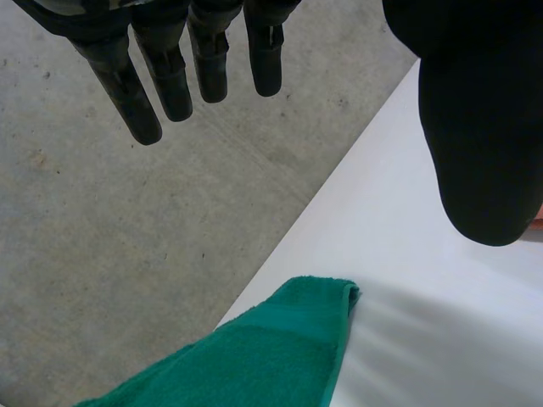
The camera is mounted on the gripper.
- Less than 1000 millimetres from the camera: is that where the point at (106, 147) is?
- Yes.
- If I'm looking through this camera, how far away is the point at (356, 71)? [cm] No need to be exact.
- 71 centimetres.
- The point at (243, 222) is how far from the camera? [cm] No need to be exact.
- 63 centimetres.
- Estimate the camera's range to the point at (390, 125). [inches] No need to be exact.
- 23 inches.
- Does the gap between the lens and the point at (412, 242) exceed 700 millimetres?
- No.
